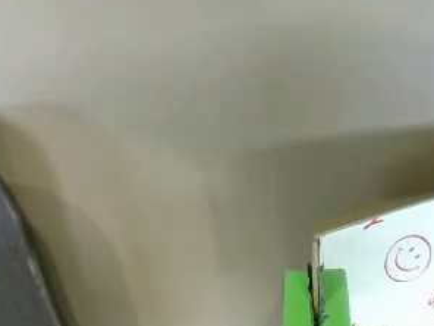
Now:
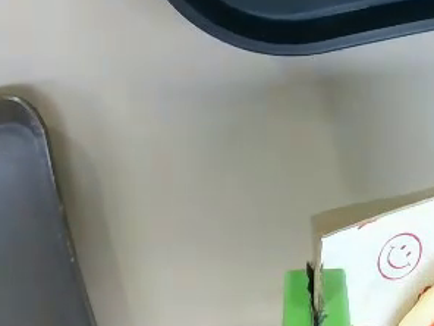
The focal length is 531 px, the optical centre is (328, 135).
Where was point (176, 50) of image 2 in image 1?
[262, 52]
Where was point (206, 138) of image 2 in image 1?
[314, 208]
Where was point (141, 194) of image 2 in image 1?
[199, 296]
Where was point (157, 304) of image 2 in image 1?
out of view
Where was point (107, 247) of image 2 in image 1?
out of view
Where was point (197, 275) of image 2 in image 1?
out of view
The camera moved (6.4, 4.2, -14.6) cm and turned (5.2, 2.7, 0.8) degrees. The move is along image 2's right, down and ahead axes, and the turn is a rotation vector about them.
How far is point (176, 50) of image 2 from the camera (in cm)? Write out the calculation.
In image 1: (262, 52)
Lens distortion: too large to triangulate
Estimated depth ≈ 32.2 cm
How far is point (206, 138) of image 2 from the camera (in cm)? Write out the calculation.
In image 1: (314, 208)
Lens distortion: small
Corrected for the turn = (314, 208) rotated by (-5.2, -2.7, -0.8) degrees = (290, 258)
Parallax in y = 258 − 138 = 120 px
Pixels from centre = 258 − 135 = 123 px
Depth = (focal length × move down − pixels from centre × move ahead) ÷ parallax = (531 × 4.2 − 123 × (-14.6)) ÷ 120 = (2230.2 − (-1795.8)) ÷ 120 = 4026 ÷ 120 = 33.5 cm
